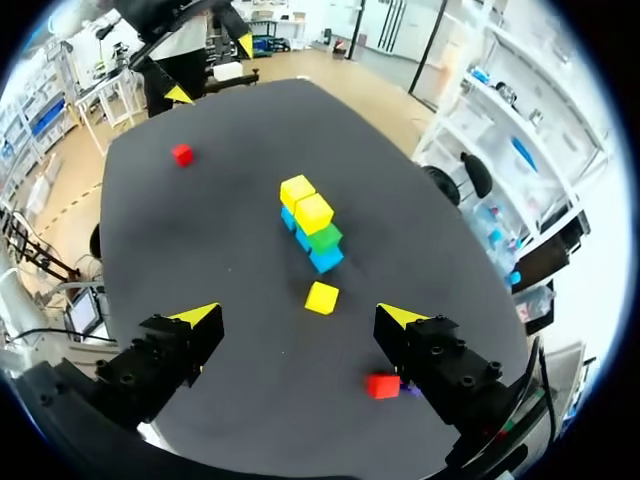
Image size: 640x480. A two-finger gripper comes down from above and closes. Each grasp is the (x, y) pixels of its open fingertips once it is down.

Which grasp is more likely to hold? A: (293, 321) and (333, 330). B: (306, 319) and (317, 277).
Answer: B

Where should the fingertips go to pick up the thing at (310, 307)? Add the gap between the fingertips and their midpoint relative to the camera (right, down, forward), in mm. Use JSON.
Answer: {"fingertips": [[300, 293], [338, 306]], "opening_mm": 52, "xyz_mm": [17, 87, 260]}

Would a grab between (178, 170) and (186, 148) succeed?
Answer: Yes

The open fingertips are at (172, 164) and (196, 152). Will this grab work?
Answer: Yes

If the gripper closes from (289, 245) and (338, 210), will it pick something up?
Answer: Yes

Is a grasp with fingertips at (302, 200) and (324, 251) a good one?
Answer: No

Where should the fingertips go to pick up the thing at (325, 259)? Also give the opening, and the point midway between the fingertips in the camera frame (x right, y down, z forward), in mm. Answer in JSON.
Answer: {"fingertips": [[287, 240], [338, 211]], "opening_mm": 77, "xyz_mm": [10, -9, 253]}

